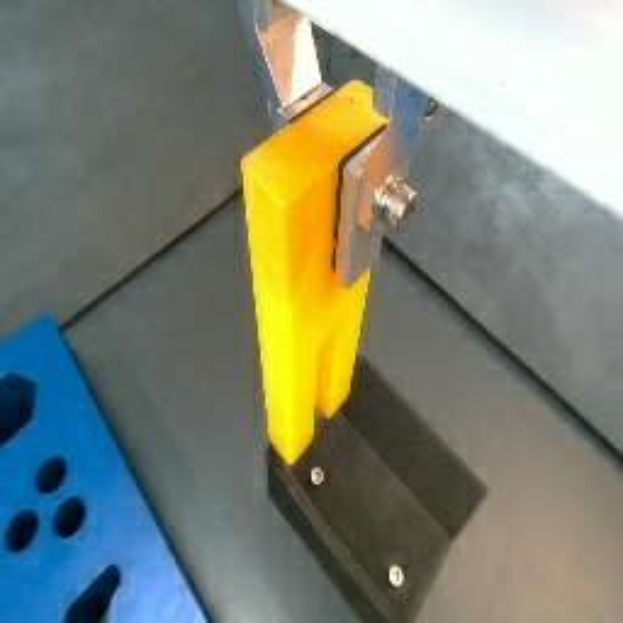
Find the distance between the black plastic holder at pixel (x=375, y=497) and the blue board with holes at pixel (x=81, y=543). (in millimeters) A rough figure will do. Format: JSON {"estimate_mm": 200}
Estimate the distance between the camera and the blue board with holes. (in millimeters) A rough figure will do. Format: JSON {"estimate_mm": 226}
